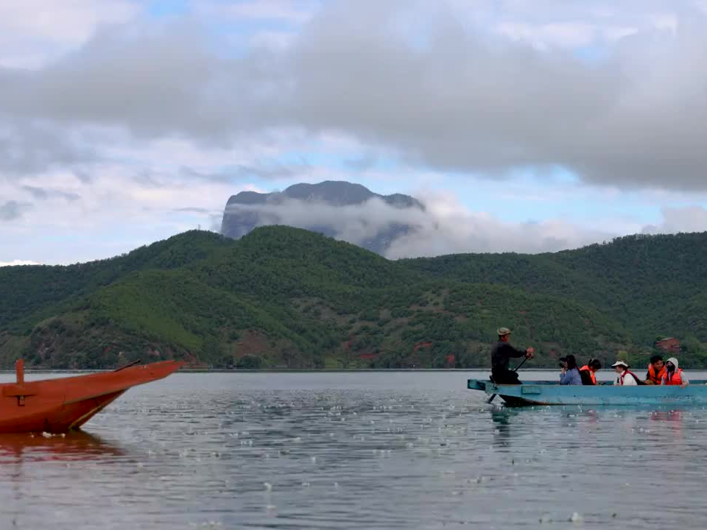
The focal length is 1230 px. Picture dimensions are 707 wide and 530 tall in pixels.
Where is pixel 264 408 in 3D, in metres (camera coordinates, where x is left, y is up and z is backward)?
(3.47, -5.61, -48.04)

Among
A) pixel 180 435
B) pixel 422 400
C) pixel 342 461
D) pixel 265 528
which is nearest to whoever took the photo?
pixel 265 528

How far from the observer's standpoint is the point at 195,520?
663 inches

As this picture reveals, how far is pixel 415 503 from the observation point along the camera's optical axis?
18451 mm

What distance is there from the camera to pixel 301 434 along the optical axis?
3228 cm

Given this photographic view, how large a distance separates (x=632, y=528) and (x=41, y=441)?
18242mm

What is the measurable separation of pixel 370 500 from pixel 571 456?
7.77m

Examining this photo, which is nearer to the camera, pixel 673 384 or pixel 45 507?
pixel 45 507

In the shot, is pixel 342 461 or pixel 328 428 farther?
pixel 328 428

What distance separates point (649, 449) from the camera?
1040 inches

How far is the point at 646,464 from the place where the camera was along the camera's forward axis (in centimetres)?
2330

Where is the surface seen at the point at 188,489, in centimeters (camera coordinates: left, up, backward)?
(270, -368, -2012)

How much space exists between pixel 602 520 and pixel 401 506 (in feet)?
9.97

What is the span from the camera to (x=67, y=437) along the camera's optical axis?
3131 centimetres

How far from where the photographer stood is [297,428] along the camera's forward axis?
114 ft

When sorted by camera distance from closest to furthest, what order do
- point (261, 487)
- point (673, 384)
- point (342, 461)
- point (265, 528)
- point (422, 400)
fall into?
1. point (265, 528)
2. point (261, 487)
3. point (342, 461)
4. point (673, 384)
5. point (422, 400)

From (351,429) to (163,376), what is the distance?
5.49 metres

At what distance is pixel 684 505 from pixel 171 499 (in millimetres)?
7672

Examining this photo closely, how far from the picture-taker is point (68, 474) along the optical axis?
73.7 feet

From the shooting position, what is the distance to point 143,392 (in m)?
73.0

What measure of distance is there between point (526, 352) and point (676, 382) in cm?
715

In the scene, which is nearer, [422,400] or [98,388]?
[98,388]

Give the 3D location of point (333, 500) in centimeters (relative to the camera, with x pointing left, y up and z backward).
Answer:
(31, -361, -1880)
